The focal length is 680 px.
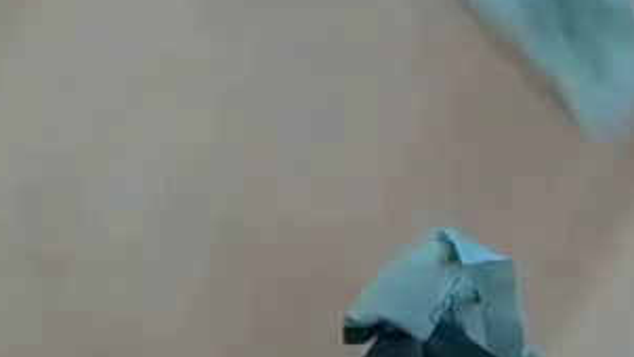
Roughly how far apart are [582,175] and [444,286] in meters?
0.091

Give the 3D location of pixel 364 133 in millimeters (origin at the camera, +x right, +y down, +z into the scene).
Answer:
(12, -11, 173)

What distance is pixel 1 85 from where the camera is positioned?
0.165 metres

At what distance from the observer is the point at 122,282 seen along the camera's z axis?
16.1cm

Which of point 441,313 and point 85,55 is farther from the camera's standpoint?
point 85,55

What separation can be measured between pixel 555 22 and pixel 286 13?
70 millimetres

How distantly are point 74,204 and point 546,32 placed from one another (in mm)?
126

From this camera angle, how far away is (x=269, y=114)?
0.171 m

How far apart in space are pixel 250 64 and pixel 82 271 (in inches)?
2.53

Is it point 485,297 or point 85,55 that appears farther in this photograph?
point 85,55

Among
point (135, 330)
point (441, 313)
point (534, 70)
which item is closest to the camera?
point (441, 313)

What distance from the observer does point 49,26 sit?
0.168m

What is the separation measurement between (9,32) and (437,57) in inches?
4.13

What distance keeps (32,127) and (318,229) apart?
7.2cm

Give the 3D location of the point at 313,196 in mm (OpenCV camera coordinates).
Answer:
(-1, 5, 169)

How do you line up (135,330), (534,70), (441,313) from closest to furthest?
(441,313), (135,330), (534,70)

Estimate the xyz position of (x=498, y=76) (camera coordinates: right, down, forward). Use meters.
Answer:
(0.048, -0.027, 0.179)

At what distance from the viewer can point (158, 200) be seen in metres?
0.165

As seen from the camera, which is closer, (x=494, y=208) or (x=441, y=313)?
(x=441, y=313)

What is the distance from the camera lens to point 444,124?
17.5 centimetres

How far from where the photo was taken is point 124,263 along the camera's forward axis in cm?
16.2

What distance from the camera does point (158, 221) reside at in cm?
16.4

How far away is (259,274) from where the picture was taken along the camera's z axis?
165 mm
